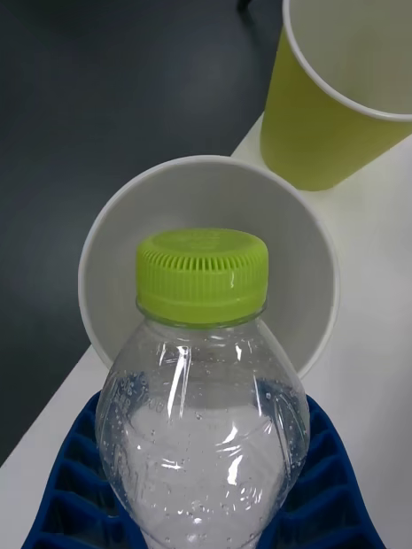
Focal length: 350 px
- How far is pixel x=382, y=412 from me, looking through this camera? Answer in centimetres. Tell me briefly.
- It's 49.3 centimeters away.
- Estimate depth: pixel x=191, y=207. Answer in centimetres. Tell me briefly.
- That's 35.7 centimeters.
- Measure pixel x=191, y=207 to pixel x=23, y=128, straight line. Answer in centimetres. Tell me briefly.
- It comes to 36.1 centimeters.
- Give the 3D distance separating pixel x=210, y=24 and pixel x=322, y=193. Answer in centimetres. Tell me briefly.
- I'd say 34.0 centimeters.
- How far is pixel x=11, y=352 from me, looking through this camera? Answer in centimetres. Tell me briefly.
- It's roughly 47.6 centimeters from the lens.
